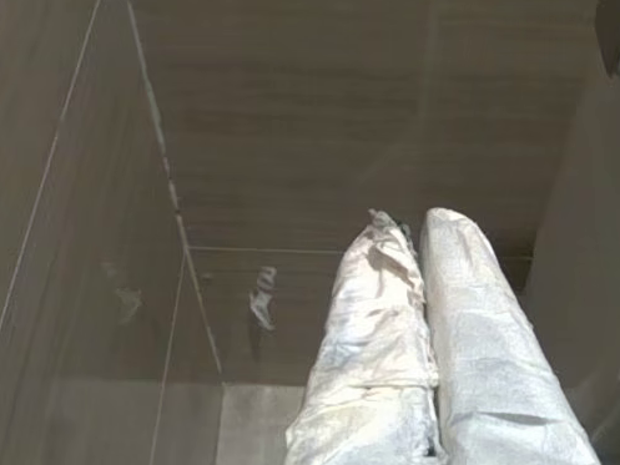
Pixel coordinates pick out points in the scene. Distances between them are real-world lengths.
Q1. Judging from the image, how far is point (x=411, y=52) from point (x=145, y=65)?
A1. 19.0 cm

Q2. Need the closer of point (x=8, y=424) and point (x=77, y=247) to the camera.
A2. Point (x=8, y=424)

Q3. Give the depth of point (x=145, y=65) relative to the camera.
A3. 59.7 cm

